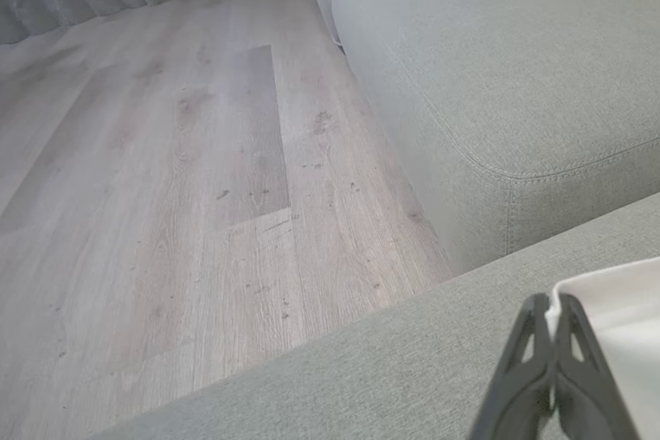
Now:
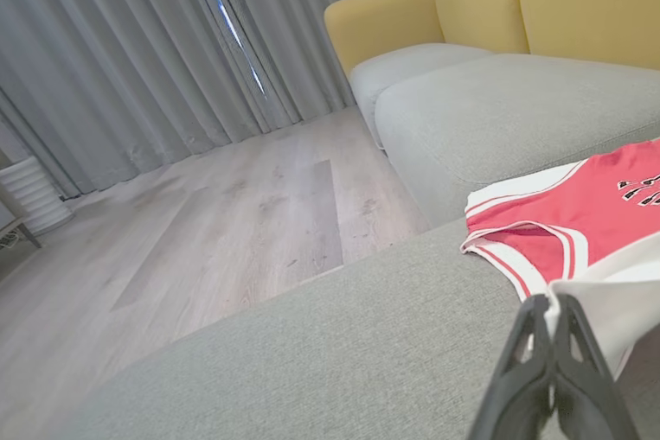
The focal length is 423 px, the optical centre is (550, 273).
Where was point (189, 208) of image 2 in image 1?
[89, 94]
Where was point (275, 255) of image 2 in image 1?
[200, 180]
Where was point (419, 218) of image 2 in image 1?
[387, 149]
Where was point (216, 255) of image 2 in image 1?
[124, 170]
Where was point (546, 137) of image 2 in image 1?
[604, 108]
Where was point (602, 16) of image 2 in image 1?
out of view
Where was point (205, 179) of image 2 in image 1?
[111, 53]
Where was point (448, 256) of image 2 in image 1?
hidden
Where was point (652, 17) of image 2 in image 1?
out of view
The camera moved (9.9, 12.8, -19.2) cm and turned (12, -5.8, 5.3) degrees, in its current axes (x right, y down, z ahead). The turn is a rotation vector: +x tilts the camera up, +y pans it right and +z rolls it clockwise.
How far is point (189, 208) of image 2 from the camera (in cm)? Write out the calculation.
Same point in image 1: (89, 94)
Lens distortion: too large to triangulate
Depth: about 192.0 cm
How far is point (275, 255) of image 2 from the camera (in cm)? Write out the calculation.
Same point in image 1: (200, 180)
Lens distortion: too large to triangulate
Depth: about 132.5 cm
